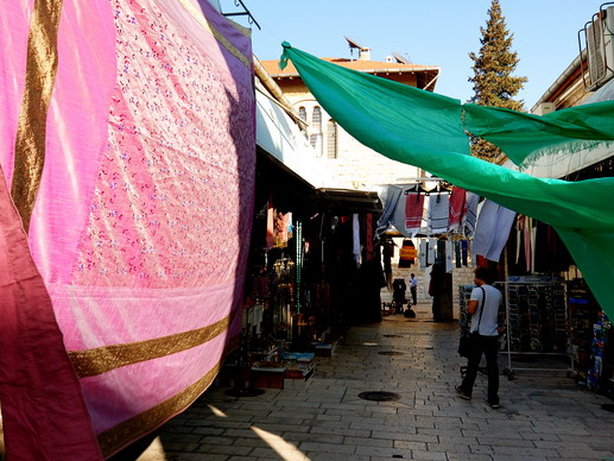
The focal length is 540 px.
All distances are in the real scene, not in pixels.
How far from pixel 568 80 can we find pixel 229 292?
10.4 meters

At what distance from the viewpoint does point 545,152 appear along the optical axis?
4448 millimetres

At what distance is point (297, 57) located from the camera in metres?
4.27

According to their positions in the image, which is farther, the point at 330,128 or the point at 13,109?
the point at 330,128

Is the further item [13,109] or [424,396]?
[424,396]

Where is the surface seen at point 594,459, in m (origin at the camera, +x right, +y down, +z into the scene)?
(3.02, 2.39, 5.75)

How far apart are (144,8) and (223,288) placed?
208 centimetres

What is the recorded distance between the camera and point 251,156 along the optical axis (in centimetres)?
494

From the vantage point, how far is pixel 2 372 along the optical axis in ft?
6.48

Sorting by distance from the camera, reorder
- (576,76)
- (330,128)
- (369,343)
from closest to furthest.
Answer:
(576,76) < (369,343) < (330,128)

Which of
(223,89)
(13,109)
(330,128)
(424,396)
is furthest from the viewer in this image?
(330,128)

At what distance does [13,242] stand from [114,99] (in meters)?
1.04

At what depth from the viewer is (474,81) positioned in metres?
36.8

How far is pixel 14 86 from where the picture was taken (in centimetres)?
203

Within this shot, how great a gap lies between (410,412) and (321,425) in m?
1.41

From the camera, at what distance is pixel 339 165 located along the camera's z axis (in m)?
24.6

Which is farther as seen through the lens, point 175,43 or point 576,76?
point 576,76

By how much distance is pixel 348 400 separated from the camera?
26.5 feet

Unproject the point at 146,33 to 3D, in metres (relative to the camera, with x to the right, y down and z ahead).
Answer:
(-0.93, -1.15, 3.10)

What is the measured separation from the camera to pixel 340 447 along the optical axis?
6046mm

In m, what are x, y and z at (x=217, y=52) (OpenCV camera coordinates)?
(-0.73, -1.46, 4.36)

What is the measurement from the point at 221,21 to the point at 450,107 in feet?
7.24

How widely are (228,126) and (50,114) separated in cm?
222
